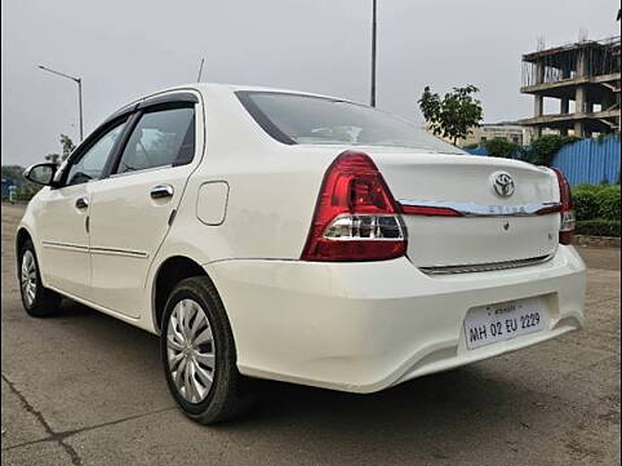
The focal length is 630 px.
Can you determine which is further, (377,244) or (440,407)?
(440,407)

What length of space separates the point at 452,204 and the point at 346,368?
2.51 feet

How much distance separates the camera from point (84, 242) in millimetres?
3970

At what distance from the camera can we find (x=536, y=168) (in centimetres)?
295

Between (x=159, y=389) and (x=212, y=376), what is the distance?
777 mm

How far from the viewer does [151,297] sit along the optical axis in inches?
126

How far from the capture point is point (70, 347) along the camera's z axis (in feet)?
13.8

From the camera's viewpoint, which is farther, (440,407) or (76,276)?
(76,276)

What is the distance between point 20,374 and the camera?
11.9ft

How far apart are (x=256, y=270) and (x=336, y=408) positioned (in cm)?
99

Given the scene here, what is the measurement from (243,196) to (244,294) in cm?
40

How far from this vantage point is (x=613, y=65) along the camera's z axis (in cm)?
5289

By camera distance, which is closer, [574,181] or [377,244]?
[377,244]

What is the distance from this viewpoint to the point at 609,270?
821 cm

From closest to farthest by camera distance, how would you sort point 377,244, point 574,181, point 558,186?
1. point 377,244
2. point 558,186
3. point 574,181

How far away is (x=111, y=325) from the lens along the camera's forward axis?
483 cm

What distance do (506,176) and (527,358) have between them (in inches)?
69.0

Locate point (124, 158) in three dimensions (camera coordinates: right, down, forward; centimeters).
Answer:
(-112, -45, 377)

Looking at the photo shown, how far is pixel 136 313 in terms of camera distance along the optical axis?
3369 mm

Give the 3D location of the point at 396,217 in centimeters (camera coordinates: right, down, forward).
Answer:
(31, -6, 230)

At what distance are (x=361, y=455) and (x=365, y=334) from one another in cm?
69

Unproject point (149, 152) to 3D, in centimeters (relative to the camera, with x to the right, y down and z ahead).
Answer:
(-91, -45, 354)

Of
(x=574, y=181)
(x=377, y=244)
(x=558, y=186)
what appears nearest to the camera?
(x=377, y=244)
